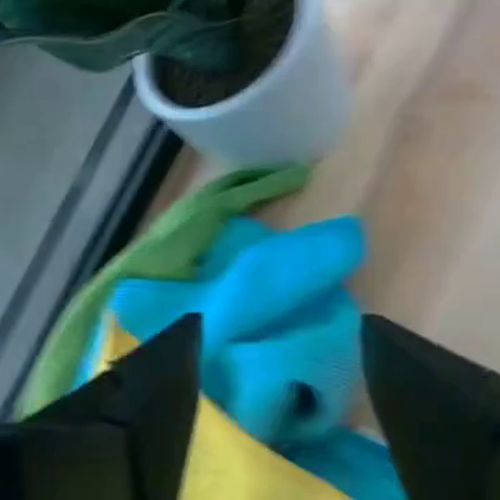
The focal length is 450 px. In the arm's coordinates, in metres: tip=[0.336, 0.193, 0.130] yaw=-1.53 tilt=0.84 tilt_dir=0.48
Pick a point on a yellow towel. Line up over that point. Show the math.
Yellow towel: at (235, 471)
Where the gripper would land: (375, 383)
Offset right in the picture ≈ -0.053 m
Offset up in the picture ≈ -0.037 m
Picture right, in the arm's axes = (cos(yaw), sin(yaw)) = (cos(-1.53), sin(-1.53)) = (0.041, -0.999)
Picture up, in the arm's axes = (-sin(yaw), cos(yaw)) = (0.999, 0.041)
Move = offset right × picture right + offset up × picture up = -0.053 × (0.041, -0.999) + (-0.037) × (0.999, 0.041) = (-0.039, 0.051) m
Target = tip + move = (0.336, 0.193) + (-0.039, 0.051) = (0.297, 0.244) m
Length of the move = √((-0.039)² + 0.051²) = 0.064 m
Lined up before the move (within 0.02 m)? 0.064 ≥ 0.02, so no
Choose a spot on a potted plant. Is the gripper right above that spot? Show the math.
Potted plant: at (242, 82)
Where the gripper would land: (375, 383)
Offset right in the picture ≈ -0.030 m
Offset up in the picture ≈ 0.125 m
Picture right, in the arm's axes = (cos(yaw), sin(yaw)) = (cos(-1.53), sin(-1.53)) = (0.041, -0.999)
Picture up, in the arm's axes = (-sin(yaw), cos(yaw)) = (0.999, 0.041)
Move = offset right × picture right + offset up × picture up = -0.030 × (0.041, -0.999) + 0.125 × (0.999, 0.041) = (0.124, 0.035) m
Target = tip + move = (0.336, 0.193) + (0.124, 0.035) = (0.460, 0.228) m
Length of the move = √(0.124² + 0.035²) = 0.129 m
Lined up (within 0.02 m)? 0.129 ≥ 0.02, so no
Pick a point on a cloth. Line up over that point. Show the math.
Cloth: at (161, 254)
Where the gripper would land: (375, 383)
Offset right in the picture ≈ -0.098 m
Offset up in the picture ≈ 0.068 m
Picture right, in the arm's axes = (cos(yaw), sin(yaw)) = (cos(-1.53), sin(-1.53)) = (0.041, -0.999)
Picture up, in the arm's axes = (-sin(yaw), cos(yaw)) = (0.999, 0.041)
Move = offset right × picture right + offset up × picture up = -0.098 × (0.041, -0.999) + 0.068 × (0.999, 0.041) = (0.064, 0.101) m
Target = tip + move = (0.336, 0.193) + (0.064, 0.101) = (0.400, 0.294) m
Length of the move = √(0.064² + 0.101²) = 0.120 m
Lined up before the move (within 0.02 m)? 0.120 ≥ 0.02, so no
